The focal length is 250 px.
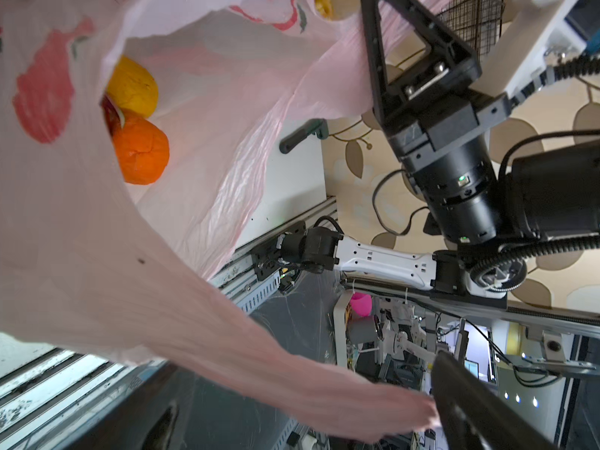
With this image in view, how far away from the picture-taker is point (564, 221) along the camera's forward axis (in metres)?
0.165

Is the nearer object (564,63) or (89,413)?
(564,63)

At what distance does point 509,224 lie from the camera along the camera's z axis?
19.7 centimetres

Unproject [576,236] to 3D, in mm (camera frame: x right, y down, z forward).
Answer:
(211, 8, 179)

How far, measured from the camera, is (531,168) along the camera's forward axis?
0.172 m

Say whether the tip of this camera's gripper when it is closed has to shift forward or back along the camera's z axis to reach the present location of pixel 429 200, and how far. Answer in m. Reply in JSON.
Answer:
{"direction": "forward", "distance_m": 0.117}

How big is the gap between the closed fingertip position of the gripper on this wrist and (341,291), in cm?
83.0

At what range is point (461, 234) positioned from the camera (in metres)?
0.211

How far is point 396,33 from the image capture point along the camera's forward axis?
0.161 metres

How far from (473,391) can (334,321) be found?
0.813 m

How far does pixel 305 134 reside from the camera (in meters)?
0.644

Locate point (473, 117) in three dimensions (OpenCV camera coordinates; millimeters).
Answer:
(103, -59, 142)

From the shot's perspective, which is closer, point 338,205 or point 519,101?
point 519,101

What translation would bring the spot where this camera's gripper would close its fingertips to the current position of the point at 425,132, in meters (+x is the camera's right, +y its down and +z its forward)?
(0.074, -0.105, 0.058)

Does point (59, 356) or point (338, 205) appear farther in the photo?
point (338, 205)

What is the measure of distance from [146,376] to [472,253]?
16.81 inches

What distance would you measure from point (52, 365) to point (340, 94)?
385mm

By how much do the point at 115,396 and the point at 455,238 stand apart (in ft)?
1.414

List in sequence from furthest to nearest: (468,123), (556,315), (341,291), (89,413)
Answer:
(341,291), (556,315), (89,413), (468,123)

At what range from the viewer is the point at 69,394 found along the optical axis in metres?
0.293

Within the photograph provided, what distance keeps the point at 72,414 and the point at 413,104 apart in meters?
0.447

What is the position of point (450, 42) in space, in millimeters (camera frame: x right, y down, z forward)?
(93, -105, 149)

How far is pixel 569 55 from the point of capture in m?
0.159

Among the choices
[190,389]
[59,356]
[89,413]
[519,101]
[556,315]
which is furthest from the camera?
[556,315]

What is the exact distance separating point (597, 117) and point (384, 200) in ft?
1.520

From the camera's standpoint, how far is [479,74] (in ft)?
0.498

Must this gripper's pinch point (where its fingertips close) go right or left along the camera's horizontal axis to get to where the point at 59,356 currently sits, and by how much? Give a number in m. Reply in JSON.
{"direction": "left", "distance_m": 0.263}
